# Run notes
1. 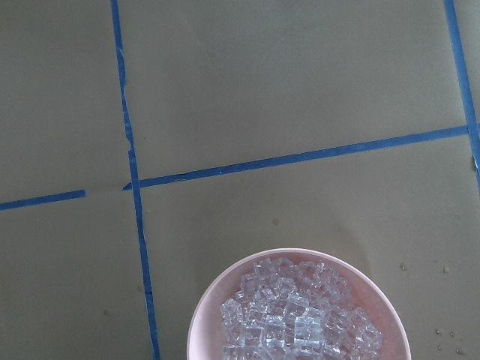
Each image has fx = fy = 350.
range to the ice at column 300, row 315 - 36.4 centimetres.
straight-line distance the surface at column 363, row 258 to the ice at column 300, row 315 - 10.1 centimetres.
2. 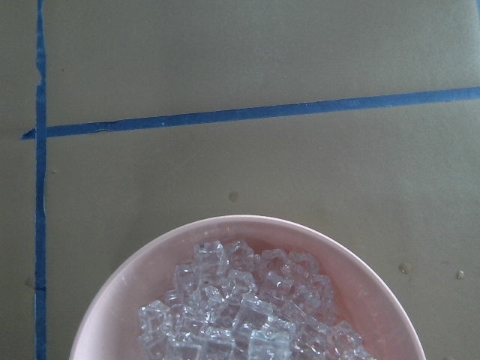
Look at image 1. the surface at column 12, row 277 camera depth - 47.9 centimetres.
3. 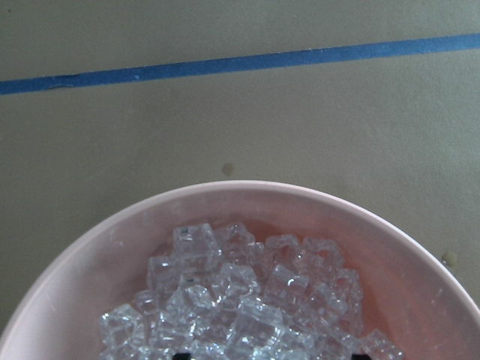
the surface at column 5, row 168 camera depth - 24.4 centimetres.
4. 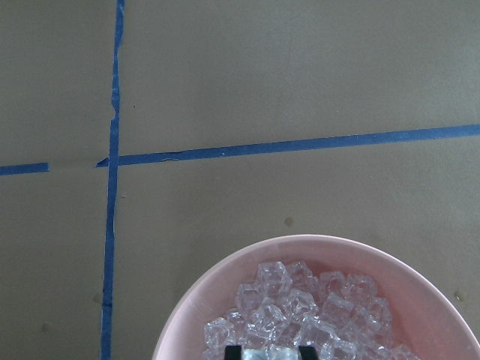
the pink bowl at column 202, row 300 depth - 24.1 centimetres.
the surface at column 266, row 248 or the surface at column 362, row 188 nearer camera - The surface at column 266, row 248.
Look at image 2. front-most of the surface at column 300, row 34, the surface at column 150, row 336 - The surface at column 150, row 336.
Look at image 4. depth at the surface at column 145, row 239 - 33.5 centimetres.
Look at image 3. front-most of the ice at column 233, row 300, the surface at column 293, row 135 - The ice at column 233, row 300.
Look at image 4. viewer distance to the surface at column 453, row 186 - 30.8 centimetres.
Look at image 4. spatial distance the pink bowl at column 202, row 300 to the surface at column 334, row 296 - 10.0 centimetres.
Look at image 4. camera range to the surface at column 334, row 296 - 26.2 centimetres.
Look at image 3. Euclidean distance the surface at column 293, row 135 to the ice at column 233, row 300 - 11.4 centimetres.
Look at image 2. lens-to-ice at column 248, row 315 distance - 24.5 centimetres.
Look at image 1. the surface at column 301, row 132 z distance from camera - 41.9 centimetres.
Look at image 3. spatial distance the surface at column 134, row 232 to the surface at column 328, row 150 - 13.9 centimetres.
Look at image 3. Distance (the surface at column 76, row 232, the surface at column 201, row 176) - 9.3 centimetres.
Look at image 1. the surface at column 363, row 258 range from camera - 40.1 centimetres.
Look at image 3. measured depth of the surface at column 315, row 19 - 24.1 centimetres.
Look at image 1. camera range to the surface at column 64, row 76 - 47.7 centimetres.
